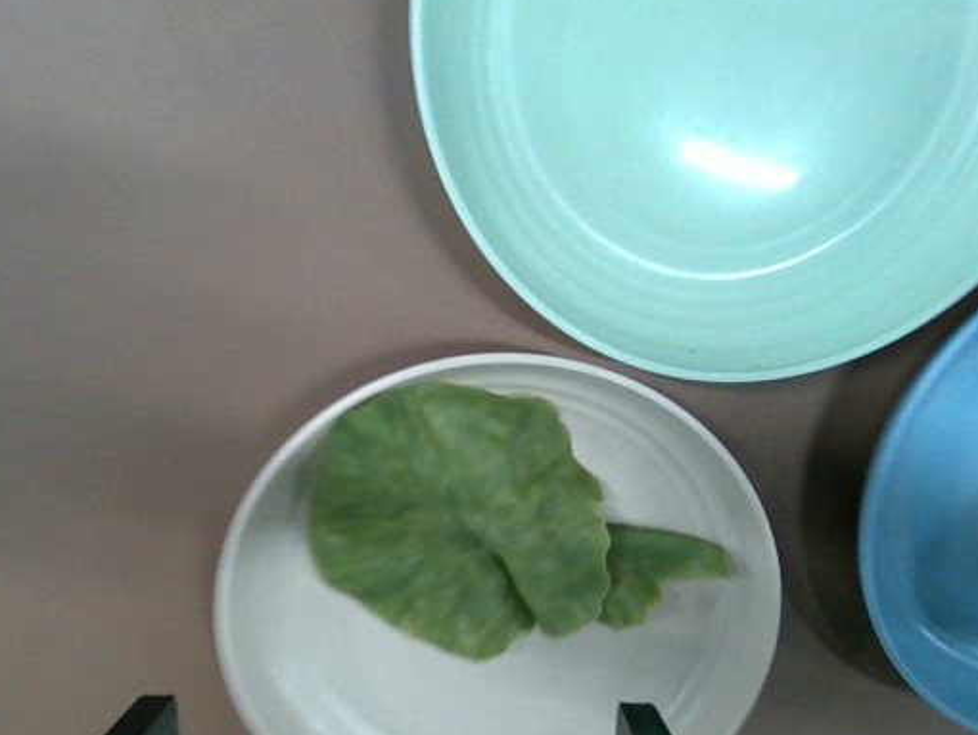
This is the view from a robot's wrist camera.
How far should the jaws open to grab the leaf located at (453, 517), in cm? Digits only.
Answer: 10.1
Depth to the leaf located at (453, 517), please. (in cm) Digits only.
Answer: 25.8
